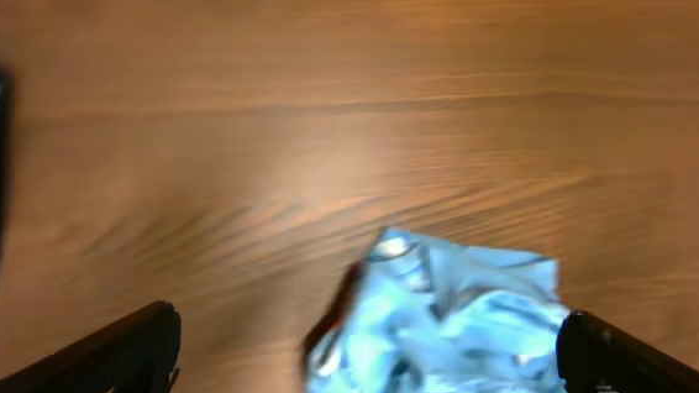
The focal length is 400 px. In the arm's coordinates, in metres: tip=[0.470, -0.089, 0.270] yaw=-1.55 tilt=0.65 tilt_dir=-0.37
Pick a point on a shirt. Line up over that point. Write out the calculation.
Shirt: pixel (462, 323)
Where the gripper would land: (282, 260)
Error right in the image ≈ 0.155 m
Error up in the image ≈ -0.052 m
Image right, in the arm's axes = (cos(yaw), sin(yaw)) = (cos(-1.55), sin(-1.55)) = (0.021, -1.000)
Image up, in the arm's axes = (-sin(yaw), cos(yaw)) = (1.000, 0.021)
Move = error right * image right + error up * image up = 0.155 * (0.021, -1.000) + (-0.052) * (1.000, 0.021) = (-0.049, -0.156) m
Target = tip + move = (0.470, -0.089) + (-0.049, -0.156) = (0.421, -0.245) m
Distance to move = sqrt((-0.049)^2 + (-0.156)^2) = 0.164 m
Lined up to begin with (within 0.02 m)? 0.164 >= 0.02, so no
